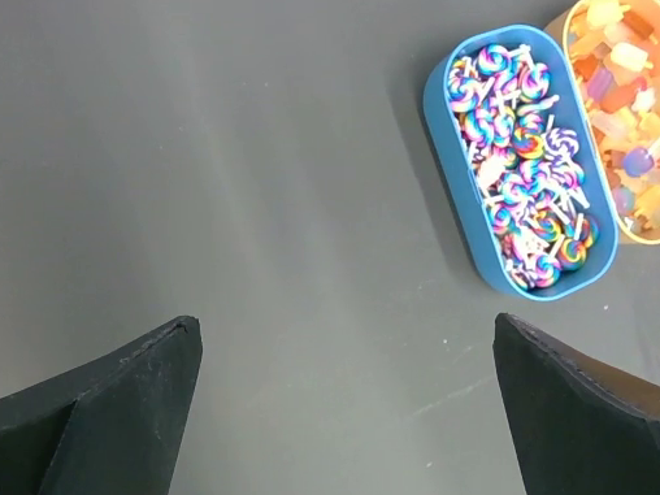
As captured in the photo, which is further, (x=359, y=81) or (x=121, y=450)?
(x=359, y=81)

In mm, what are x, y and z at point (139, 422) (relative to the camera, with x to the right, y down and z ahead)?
(-40, 37, 107)

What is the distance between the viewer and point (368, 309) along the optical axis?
362mm

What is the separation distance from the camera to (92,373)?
0.327 feet

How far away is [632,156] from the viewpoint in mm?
394

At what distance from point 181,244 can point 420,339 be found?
7.15 inches

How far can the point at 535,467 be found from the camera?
4.45 inches

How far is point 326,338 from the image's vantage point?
354mm

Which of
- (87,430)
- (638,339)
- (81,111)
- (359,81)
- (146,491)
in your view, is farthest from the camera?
(638,339)

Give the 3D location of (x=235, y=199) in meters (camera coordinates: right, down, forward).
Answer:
(-0.063, -0.032, 0.342)

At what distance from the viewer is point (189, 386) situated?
0.140 meters

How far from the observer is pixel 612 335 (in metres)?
0.412

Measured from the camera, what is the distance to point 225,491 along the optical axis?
0.336 metres

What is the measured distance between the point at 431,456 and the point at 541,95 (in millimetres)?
279

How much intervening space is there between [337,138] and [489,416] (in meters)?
0.239

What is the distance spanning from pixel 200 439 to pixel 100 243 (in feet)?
0.468

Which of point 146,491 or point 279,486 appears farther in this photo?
point 279,486

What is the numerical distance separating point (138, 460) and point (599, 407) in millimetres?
91

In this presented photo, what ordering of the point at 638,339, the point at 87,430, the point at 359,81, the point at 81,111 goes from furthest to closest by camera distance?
the point at 638,339 → the point at 359,81 → the point at 81,111 → the point at 87,430

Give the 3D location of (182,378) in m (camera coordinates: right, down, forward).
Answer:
(-0.039, 0.035, 0.134)

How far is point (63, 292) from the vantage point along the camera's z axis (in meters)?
0.316

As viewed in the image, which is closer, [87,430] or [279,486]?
[87,430]

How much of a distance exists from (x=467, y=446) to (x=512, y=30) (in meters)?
0.304
